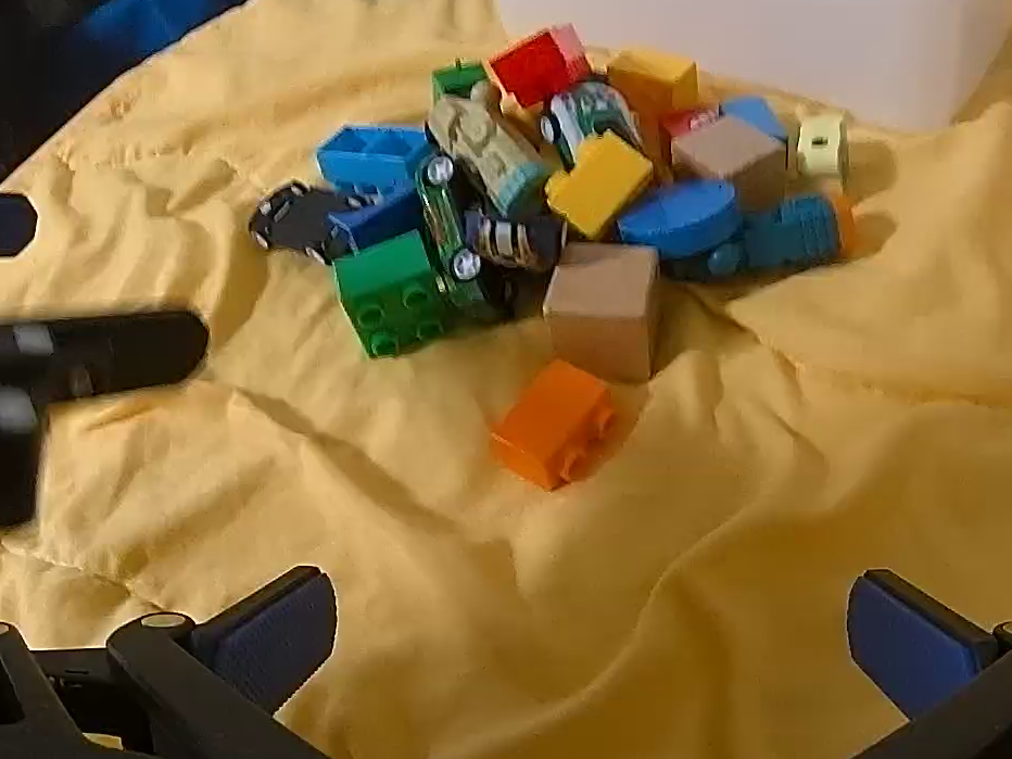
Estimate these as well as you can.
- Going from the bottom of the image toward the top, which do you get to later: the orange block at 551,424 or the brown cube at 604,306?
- the brown cube
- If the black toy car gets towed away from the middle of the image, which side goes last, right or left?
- right
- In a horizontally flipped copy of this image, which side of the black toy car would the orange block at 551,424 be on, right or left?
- left
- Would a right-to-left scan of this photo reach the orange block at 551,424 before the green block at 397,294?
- yes
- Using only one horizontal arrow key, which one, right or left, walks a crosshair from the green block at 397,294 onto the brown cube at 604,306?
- right
